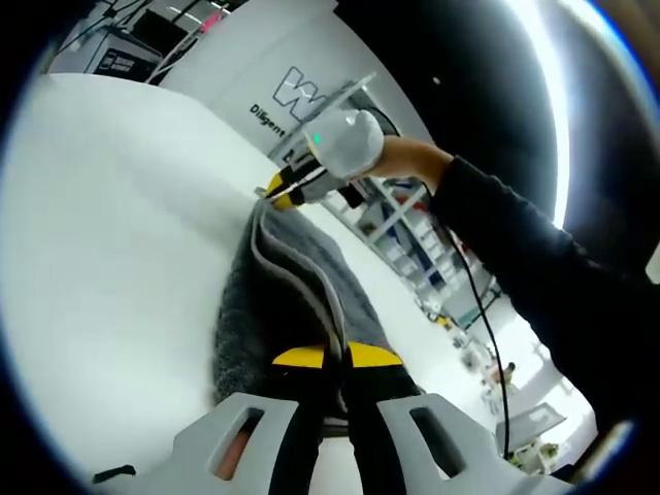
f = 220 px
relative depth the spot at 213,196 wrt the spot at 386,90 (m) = -2.11
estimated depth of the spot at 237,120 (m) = 2.04
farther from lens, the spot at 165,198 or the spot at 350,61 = spot at 350,61
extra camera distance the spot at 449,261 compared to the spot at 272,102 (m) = 1.60
